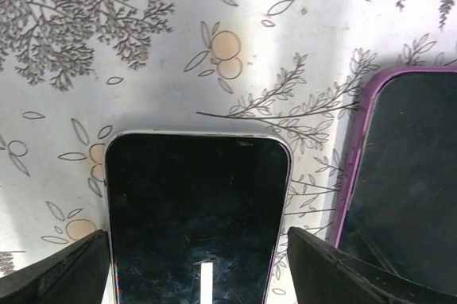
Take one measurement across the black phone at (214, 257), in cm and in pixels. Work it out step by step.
True size ≈ 6.9 cm
Endpoints: (112, 257), (271, 257)
Size in pixels = 271 - 112 = 159 px
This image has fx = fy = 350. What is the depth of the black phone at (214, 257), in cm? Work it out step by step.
Depth = focal length × true size / size in pixels = 350 × 6.9 / 159 = 15.2 cm
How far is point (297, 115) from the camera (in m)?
0.133
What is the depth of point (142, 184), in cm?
13.1
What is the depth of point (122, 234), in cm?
14.1
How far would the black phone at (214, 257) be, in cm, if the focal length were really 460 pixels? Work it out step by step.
Depth = focal length × true size / size in pixels = 460 × 6.9 / 159 = 20.0 cm
